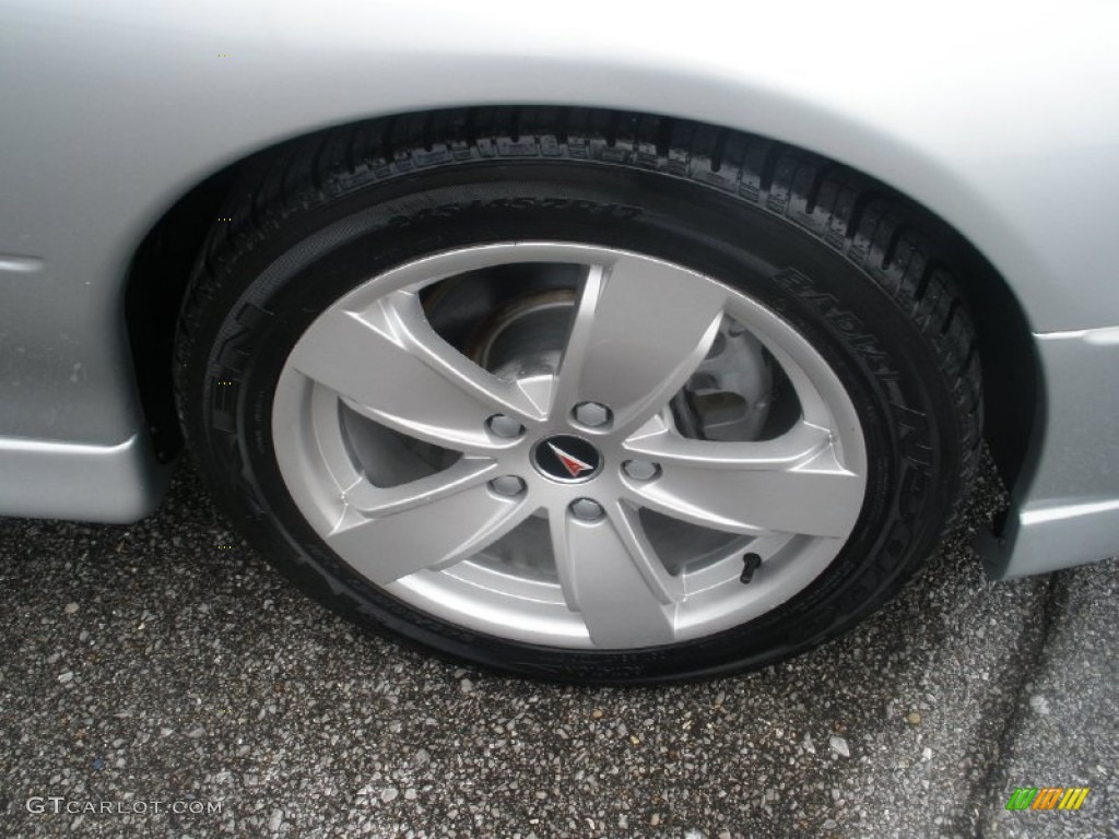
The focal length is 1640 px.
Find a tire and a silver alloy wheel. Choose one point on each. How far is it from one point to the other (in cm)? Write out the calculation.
Tire: at (578, 388), depth ≈ 127.2 cm
Silver alloy wheel: at (563, 417), depth ≈ 129.8 cm
Offset across the image ≈ 2.6 cm
Depth offset = 129.8 − 127.2 = 2.6 cm
Distance = √(offset across the image² + depth offset²) = √(2.6² + 2.6²) = 3.7 cm
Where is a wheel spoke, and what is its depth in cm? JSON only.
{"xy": [408, 374], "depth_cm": 129.3}
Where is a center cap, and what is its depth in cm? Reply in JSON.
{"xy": [566, 459], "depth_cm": 133.8}
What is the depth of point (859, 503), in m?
1.297
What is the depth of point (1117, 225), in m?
1.146
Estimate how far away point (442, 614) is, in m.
1.460
